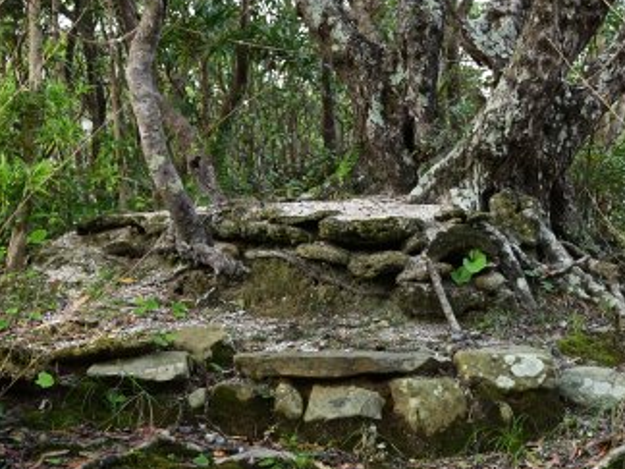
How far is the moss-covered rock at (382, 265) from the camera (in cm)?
486.7
